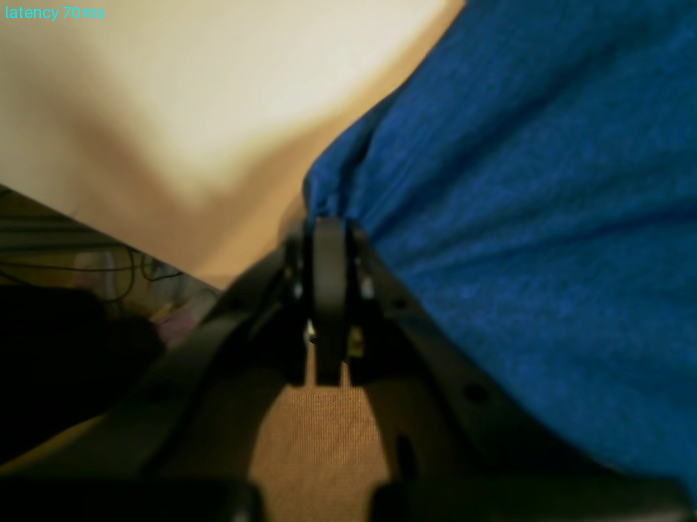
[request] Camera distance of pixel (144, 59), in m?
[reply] roughly 0.188 m
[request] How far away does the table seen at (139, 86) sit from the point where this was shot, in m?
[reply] roughly 0.189 m
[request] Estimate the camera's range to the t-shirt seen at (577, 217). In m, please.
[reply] roughly 0.149 m
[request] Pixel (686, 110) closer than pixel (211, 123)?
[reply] yes
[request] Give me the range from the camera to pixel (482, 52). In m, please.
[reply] roughly 0.153 m
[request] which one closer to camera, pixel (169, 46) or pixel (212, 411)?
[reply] pixel (212, 411)
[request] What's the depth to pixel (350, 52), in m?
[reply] roughly 0.165 m
